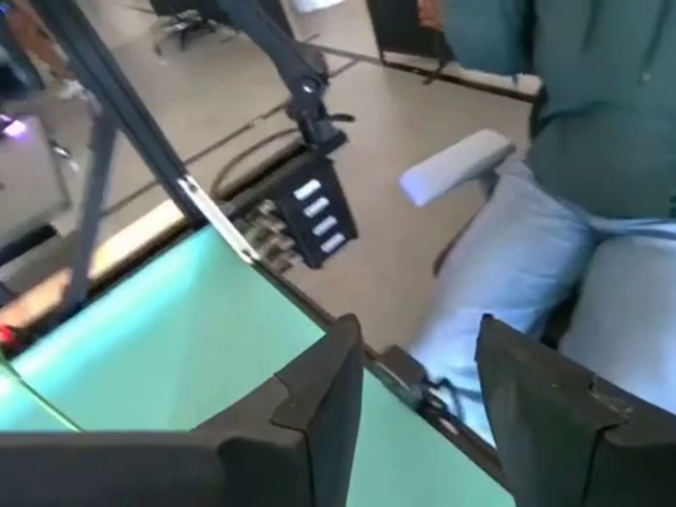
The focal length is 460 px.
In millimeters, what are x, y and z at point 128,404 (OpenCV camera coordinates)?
(-234, 171, 533)

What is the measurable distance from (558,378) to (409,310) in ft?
4.807

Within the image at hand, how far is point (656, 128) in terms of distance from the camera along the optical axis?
0.495m

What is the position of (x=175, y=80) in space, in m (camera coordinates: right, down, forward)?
(-1.350, -1.447, 3.961)

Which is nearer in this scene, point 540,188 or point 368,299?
point 540,188

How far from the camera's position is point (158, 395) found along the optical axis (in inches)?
20.87

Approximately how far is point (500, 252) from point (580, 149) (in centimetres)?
20.4

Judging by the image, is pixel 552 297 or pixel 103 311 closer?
pixel 103 311

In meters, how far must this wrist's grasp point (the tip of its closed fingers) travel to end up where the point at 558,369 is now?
0.038

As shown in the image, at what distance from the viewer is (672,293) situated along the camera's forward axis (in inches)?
22.05

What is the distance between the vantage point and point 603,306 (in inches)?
25.00

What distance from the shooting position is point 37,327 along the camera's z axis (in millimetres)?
650

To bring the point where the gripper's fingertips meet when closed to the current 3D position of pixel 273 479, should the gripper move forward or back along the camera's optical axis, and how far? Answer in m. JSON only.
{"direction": "back", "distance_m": 0.063}

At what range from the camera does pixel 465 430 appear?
389mm

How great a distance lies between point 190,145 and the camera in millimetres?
3011

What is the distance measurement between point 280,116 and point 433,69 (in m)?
0.987

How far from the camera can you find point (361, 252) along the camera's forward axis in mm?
1785

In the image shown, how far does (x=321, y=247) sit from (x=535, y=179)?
1.289 feet

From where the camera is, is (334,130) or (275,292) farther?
(334,130)

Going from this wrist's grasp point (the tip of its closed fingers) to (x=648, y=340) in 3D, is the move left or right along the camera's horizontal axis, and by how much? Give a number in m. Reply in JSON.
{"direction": "right", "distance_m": 0.395}

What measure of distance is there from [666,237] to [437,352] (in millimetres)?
373

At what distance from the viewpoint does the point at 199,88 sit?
371.0 centimetres

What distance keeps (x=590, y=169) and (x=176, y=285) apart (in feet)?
1.961

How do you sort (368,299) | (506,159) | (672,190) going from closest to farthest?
(672,190) → (506,159) → (368,299)

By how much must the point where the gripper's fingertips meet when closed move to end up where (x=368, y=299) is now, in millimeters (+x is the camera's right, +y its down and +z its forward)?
(90, 141, 1494)

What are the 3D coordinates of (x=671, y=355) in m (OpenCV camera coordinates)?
(0.433, 0.133, 0.549)

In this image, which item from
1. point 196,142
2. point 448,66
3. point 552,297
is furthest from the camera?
point 196,142
